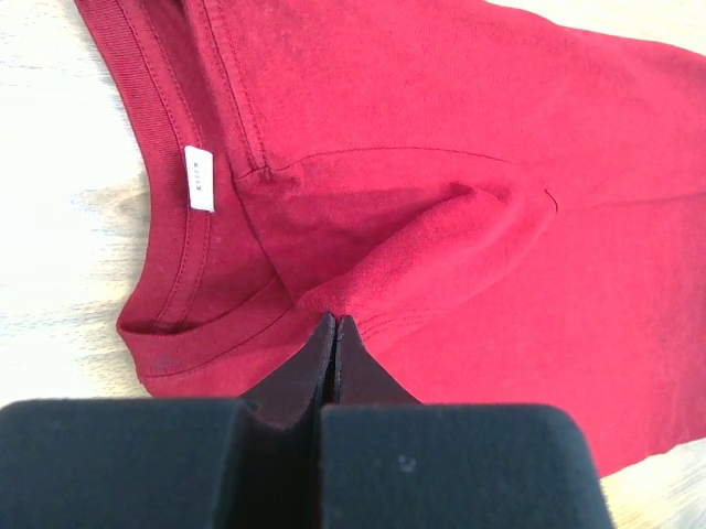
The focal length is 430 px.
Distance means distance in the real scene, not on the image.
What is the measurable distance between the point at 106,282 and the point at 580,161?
311 millimetres

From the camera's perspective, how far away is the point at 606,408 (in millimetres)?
370

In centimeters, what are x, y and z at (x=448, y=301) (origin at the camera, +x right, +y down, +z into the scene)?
(5.4, 1.8, 25.2)

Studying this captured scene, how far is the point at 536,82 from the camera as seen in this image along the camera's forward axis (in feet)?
0.919

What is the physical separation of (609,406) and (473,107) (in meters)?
0.286

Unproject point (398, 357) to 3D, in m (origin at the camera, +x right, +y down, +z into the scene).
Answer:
(0.026, 0.054, 0.266)

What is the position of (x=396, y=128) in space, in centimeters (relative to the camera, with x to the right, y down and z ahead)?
(2.3, -7.9, 24.1)

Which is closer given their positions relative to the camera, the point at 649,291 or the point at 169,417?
the point at 169,417

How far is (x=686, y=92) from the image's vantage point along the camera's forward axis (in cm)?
35.6

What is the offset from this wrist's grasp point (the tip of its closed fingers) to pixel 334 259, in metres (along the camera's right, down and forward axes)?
(-0.005, -0.024, 0.082)

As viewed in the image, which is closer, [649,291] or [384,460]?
[384,460]

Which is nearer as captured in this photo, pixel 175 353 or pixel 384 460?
pixel 384 460

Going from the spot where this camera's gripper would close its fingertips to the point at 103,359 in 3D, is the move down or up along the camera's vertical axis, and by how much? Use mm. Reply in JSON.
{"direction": "down", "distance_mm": 23}

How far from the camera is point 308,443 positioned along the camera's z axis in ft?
0.147

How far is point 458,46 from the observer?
0.822 feet

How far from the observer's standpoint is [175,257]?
198 mm

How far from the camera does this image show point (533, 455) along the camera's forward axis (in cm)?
3.1

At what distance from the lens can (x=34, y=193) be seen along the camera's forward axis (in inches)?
6.93

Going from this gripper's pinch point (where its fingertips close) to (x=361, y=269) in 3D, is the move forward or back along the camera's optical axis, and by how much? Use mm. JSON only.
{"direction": "forward", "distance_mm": 60}

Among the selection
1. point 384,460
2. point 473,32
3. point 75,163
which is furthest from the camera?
point 473,32

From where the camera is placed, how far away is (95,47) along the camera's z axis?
179 mm

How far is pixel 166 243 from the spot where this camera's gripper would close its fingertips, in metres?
0.098

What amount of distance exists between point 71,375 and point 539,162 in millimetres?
298

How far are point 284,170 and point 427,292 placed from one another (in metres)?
0.100

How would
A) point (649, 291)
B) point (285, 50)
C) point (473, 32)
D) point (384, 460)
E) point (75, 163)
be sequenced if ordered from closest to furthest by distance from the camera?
point (384, 460), point (75, 163), point (285, 50), point (473, 32), point (649, 291)

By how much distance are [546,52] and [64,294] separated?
0.306 meters

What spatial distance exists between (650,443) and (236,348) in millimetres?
418
